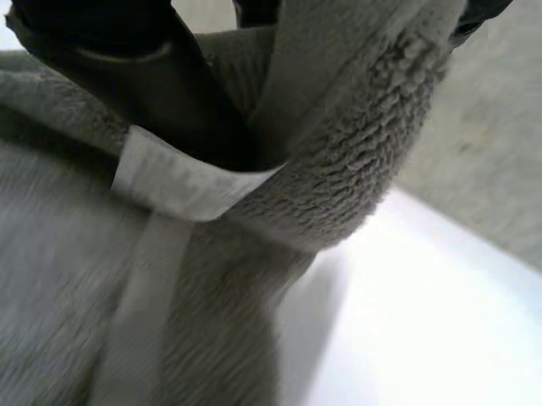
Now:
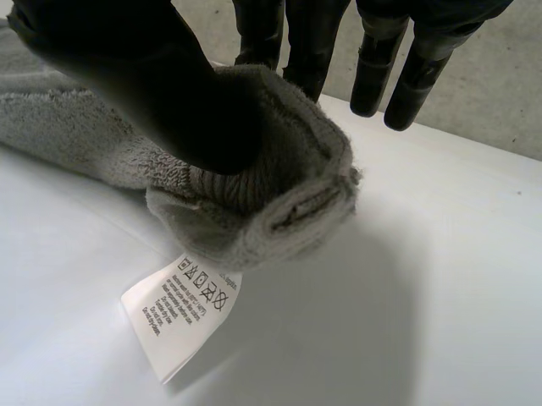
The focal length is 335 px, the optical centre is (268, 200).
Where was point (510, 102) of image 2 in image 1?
[424, 154]
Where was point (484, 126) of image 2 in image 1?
[399, 171]
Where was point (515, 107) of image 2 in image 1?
[427, 159]
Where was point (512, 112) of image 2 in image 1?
[425, 163]
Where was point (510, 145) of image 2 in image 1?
[418, 193]
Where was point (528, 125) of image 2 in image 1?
[436, 178]
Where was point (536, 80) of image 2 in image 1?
[448, 139]
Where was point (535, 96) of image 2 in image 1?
[445, 152]
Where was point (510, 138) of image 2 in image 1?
[419, 186]
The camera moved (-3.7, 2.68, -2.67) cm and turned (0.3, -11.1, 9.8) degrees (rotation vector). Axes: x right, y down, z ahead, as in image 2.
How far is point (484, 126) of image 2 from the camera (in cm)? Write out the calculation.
Match in image 1: (399, 171)
Lens distortion: small
Without the rotation = (399, 171) rotated by (-0.3, 11.1, -9.8) degrees = (473, 140)
Shift in y = 140 − 126 = 14 px
Pixels from centre = 140 − 200 = -60 px
Depth = (focal length × move down − pixels from centre × move ahead) / shift = (335 × 2.68 − (-60) × (-2.67)) / 14 = (897.8 − 160.2) / 14 = 737.6 / 14 = 52.7 cm
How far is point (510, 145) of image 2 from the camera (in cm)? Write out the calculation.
Match in image 1: (418, 193)
Lens distortion: small
Without the rotation = (418, 193) rotated by (-0.3, 11.1, -9.8) degrees = (500, 160)
Shift in y = 160 − 145 = 15 px
Pixels from centre = 160 − 200 = -40 px
Depth = (focal length × move down − pixels from centre × move ahead) / shift = (335 × 2.68 − (-40) × (-2.67)) / 15 = (897.8 − 106.8) / 15 = 791 / 15 = 52.7 cm
